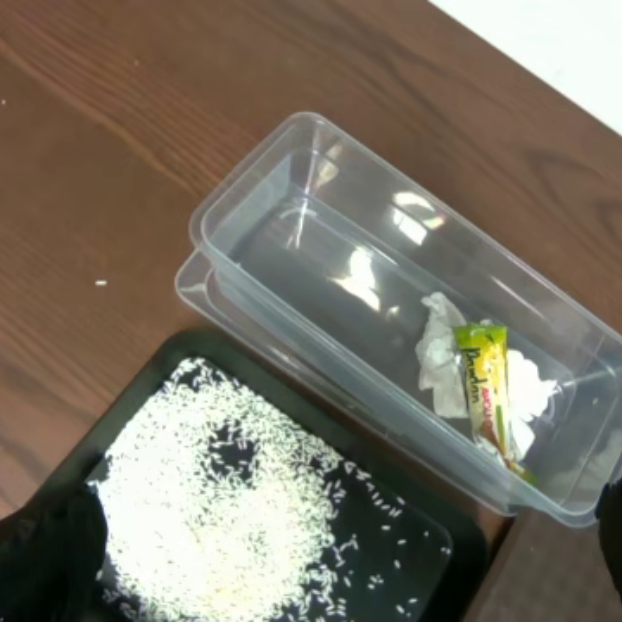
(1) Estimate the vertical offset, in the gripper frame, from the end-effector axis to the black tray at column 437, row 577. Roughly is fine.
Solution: 282 mm down.
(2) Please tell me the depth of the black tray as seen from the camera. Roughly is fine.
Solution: 409 mm or so.
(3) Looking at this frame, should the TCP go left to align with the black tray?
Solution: No
